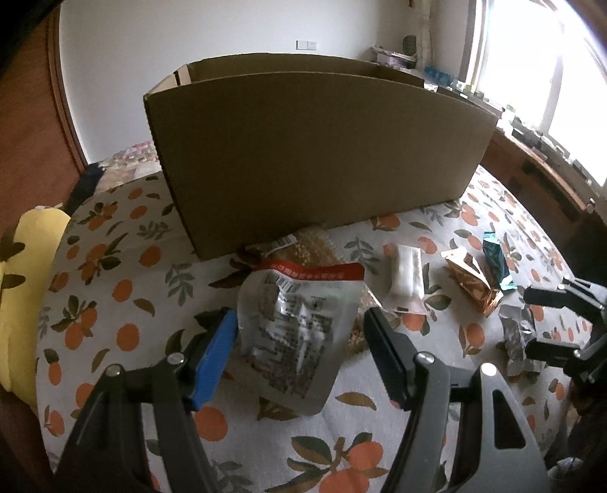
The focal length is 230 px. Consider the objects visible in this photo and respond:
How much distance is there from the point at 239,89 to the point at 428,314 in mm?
176

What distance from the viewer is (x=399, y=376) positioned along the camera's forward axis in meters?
0.066

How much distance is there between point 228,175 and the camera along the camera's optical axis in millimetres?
116

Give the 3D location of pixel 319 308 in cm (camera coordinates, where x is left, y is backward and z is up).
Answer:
(-0.8, -10.6, -2.6)

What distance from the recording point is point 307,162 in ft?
0.422

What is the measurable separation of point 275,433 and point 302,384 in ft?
0.113

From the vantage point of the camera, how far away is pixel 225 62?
8.48 inches

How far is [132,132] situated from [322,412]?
2.056m

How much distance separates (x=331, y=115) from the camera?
108 mm

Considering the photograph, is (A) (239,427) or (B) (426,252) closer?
(A) (239,427)

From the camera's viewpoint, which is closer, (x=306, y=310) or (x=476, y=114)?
(x=306, y=310)

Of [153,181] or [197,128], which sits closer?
[197,128]

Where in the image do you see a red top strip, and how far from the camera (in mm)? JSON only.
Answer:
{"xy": [316, 272], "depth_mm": 122}

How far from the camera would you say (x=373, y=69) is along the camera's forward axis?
282 mm

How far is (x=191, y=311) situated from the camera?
13.6 cm

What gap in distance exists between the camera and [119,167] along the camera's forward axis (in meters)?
0.670

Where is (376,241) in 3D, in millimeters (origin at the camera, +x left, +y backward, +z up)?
(-62, -185, 8)

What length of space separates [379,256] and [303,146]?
0.103 meters

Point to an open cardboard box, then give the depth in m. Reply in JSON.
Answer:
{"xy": [319, 152], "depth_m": 0.125}

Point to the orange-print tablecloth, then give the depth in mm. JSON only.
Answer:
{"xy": [125, 288], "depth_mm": 140}
